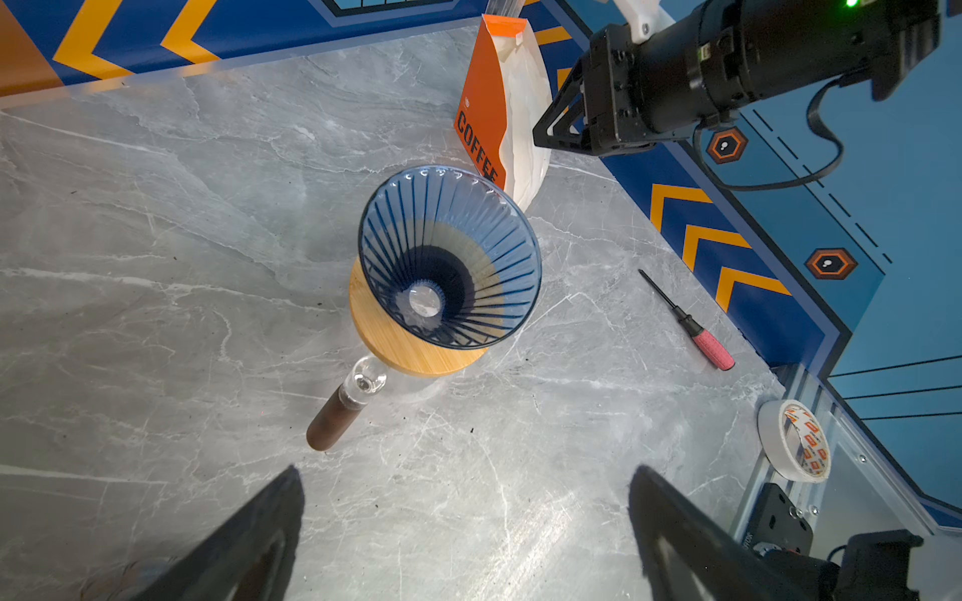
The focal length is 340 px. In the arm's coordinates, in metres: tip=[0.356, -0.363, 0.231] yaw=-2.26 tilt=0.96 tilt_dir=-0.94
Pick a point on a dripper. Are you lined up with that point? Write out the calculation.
Dripper: at (396, 229)
Going straight down, the gripper lands at: (378, 474)
Error right in the picture ≈ -0.020 m, ignoring height (the point only appears right of the landing spot because of the viewpoint)
Error up in the picture ≈ 0.117 m
Picture right, in the arm's axes = (cos(yaw), sin(yaw)) = (cos(-2.26), sin(-2.26)) = (-0.636, -0.772)
Picture up, in the arm's axes = (-sin(yaw), cos(yaw)) = (0.772, -0.636)
Move = error right × picture right + error up × picture up = -0.020 × (-0.636, -0.772) + 0.117 × (0.772, -0.636) = (0.103, -0.059) m
New position = tip + move = (0.356, -0.363) + (0.103, -0.059) = (0.459, -0.422) m
Distance to move = √(0.103² + (-0.059)²) = 0.119 m
Lined up (within 0.02 m)? 0.119 ≥ 0.02, so no
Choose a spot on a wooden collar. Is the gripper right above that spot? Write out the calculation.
Wooden collar: at (406, 348)
Going straight down, the gripper lands at: (378, 474)
Error right in the picture ≈ -0.005 m, ignoring height (the point only appears right of the landing spot because of the viewpoint)
Error up in the picture ≈ 0.064 m
Picture right, in the arm's axes = (cos(yaw), sin(yaw)) = (cos(-2.26), sin(-2.26)) = (-0.636, -0.772)
Picture up, in the arm's axes = (-sin(yaw), cos(yaw)) = (0.772, -0.636)
Move = error right × picture right + error up × picture up = -0.005 × (-0.636, -0.772) + 0.064 × (0.772, -0.636) = (0.053, -0.037) m
New position = tip + move = (0.356, -0.363) + (0.053, -0.037) = (0.409, -0.400) m
Distance to move = √(0.053² + (-0.037)²) = 0.065 m
Lined up (within 0.02 m)? 0.065 ≥ 0.02, so no
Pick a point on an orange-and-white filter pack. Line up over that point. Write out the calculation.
Orange-and-white filter pack: at (489, 104)
Going straight down, the gripper lands at: (378, 474)
Error right in the picture ≈ 0.071 m
Error up in the picture ≈ 0.334 m
Picture right, in the arm's axes = (cos(yaw), sin(yaw)) = (cos(-2.26), sin(-2.26)) = (-0.636, -0.772)
Picture up, in the arm's axes = (-sin(yaw), cos(yaw)) = (0.772, -0.636)
Move = error right × picture right + error up × picture up = 0.071 × (-0.636, -0.772) + 0.334 × (0.772, -0.636) = (0.213, -0.267) m
New position = tip + move = (0.356, -0.363) + (0.213, -0.267) = (0.569, -0.630) m
Distance to move = √(0.213² + (-0.267)²) = 0.342 m
Lined up to begin with (within 0.02 m)? 0.342 ≥ 0.02, so no
